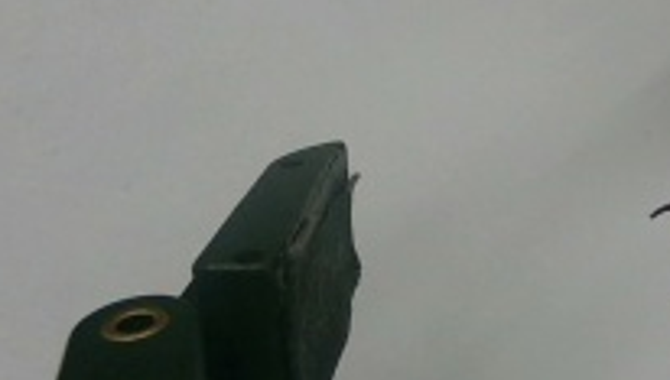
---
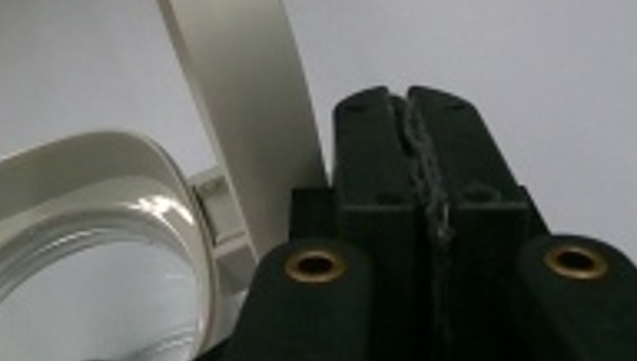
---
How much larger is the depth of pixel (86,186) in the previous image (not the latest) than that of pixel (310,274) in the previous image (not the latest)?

My estimate is 0.187 m.

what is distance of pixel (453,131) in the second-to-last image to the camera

It's about 0.273 m away.

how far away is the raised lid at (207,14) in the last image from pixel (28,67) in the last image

~0.276 m

